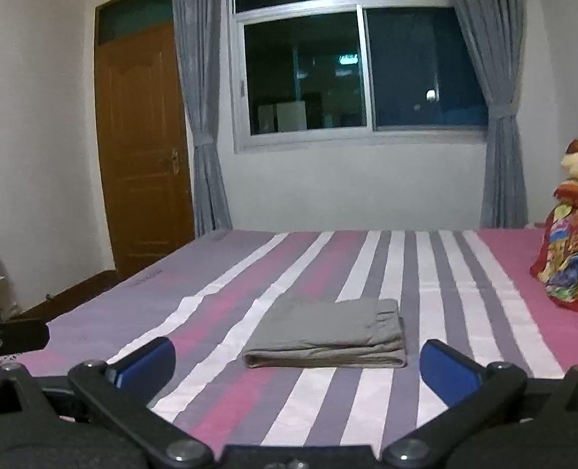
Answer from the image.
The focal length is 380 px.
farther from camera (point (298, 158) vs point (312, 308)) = point (298, 158)
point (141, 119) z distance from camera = 8.5 feet
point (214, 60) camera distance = 7.5 feet
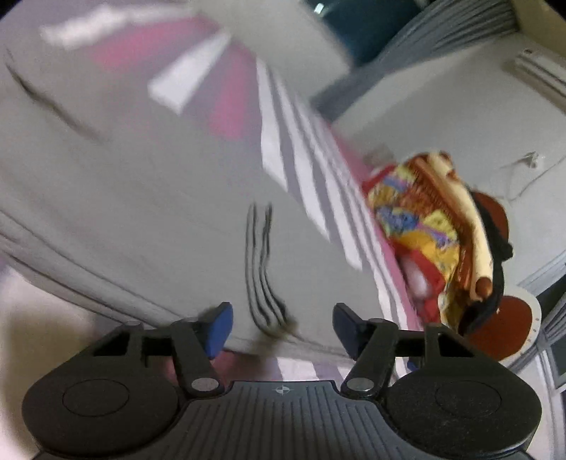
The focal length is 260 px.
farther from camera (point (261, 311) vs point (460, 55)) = point (460, 55)
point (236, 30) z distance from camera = 4.4 feet
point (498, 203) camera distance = 3.5 feet
